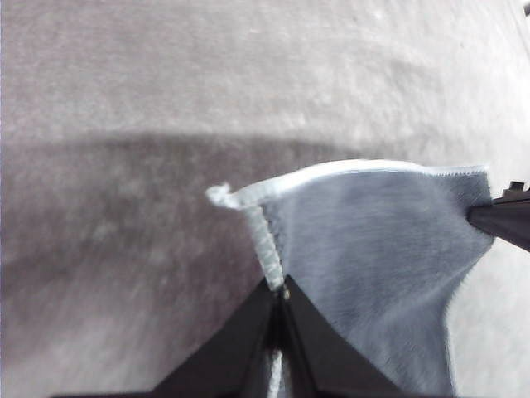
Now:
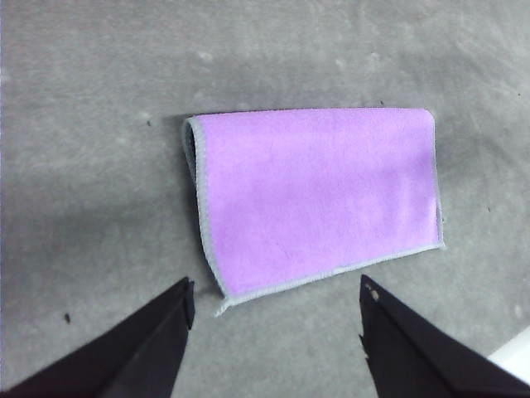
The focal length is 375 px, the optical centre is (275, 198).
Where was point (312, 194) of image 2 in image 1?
out of view
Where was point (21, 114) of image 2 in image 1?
out of view
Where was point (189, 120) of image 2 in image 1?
out of view
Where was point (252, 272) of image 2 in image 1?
out of view
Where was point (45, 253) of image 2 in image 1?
out of view
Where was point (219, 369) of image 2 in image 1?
out of view
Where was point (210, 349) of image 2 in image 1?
out of view
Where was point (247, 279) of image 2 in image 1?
out of view
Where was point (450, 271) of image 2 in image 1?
out of view
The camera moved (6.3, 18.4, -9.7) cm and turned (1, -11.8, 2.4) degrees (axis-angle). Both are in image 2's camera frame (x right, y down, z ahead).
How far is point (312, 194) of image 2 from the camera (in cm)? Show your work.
In image 1: out of view, so can't triangulate
Depth ≈ 29.0 cm
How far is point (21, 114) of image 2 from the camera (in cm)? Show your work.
In image 1: out of view, so can't triangulate
Depth ≈ 21.2 cm
